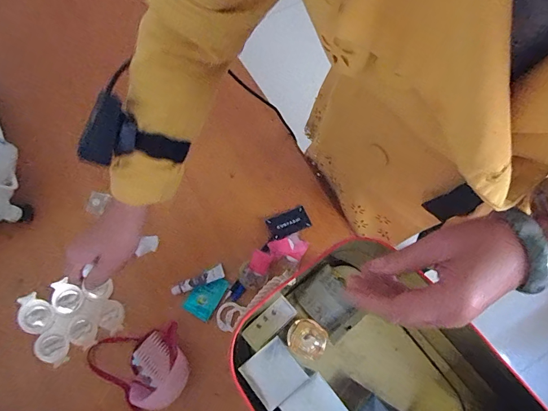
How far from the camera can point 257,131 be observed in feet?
2.247

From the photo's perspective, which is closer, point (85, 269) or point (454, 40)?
point (454, 40)

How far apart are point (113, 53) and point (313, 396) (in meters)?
1.124

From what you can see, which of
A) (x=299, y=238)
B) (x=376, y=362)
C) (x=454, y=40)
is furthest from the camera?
(x=299, y=238)

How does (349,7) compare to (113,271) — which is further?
(113,271)

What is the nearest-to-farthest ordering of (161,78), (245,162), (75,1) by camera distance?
(161,78) < (245,162) < (75,1)

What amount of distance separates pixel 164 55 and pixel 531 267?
0.350 meters

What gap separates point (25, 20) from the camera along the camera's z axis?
913 mm

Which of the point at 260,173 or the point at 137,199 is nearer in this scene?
the point at 137,199

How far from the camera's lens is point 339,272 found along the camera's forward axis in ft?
1.730

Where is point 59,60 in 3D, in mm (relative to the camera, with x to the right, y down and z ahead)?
(-564, -381, 973)

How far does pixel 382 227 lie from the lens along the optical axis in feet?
1.917

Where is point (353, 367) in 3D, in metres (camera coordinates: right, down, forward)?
(0.114, 0.234, 0.534)

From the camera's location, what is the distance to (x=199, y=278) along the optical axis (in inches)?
22.99

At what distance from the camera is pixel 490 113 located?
0.190m

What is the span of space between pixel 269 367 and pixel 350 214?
29.3 cm

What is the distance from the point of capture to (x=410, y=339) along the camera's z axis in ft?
1.775

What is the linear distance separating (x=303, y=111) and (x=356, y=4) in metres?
0.551

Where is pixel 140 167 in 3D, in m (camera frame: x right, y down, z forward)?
(-0.140, -0.040, 0.388)

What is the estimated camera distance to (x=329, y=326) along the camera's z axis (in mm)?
515

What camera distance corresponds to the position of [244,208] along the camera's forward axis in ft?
2.159

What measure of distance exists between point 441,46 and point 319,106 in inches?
18.00

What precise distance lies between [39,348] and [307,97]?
1.904 feet
